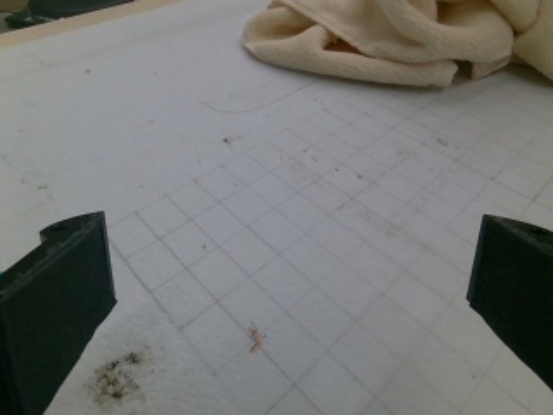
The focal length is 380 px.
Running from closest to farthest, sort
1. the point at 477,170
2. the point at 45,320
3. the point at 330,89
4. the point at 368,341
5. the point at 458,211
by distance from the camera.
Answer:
1. the point at 45,320
2. the point at 368,341
3. the point at 458,211
4. the point at 477,170
5. the point at 330,89

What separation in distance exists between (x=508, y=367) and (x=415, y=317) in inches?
1.53

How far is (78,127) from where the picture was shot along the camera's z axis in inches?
9.89

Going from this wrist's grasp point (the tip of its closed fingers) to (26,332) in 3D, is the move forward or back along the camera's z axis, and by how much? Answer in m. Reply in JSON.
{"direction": "back", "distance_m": 0.055}

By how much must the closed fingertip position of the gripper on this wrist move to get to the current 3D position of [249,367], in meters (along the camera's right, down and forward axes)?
(-0.013, 0.056, 0.035)

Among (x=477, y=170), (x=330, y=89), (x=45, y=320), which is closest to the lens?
(x=45, y=320)

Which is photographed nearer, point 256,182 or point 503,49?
point 256,182

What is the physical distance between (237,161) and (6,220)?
0.436ft

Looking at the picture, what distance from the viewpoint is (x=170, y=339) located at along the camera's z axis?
15.4 centimetres

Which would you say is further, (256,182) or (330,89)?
(330,89)

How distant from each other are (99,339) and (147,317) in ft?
0.069

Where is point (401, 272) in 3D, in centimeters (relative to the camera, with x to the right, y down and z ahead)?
(6.0, 3.2, 18.6)

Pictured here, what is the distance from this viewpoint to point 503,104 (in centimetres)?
30.2

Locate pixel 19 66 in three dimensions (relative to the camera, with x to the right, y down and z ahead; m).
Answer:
(-0.221, -0.122, 0.307)

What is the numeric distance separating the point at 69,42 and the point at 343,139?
279 millimetres

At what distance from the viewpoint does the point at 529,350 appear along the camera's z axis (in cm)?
8.0

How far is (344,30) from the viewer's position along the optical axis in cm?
30.8

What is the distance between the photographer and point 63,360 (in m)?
0.069

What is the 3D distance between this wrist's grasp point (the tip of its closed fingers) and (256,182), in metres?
0.113

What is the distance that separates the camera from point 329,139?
257 millimetres

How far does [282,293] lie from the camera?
0.569 feet

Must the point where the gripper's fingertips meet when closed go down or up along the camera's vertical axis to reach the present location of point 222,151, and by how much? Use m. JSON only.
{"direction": "up", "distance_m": 0.044}

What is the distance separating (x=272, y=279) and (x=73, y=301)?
0.113 meters

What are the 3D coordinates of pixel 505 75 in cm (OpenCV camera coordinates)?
(19.9, -11.5, 33.8)

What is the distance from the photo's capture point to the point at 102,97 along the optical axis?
278 millimetres

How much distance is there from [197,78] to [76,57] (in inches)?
4.62

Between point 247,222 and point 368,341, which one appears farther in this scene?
point 247,222
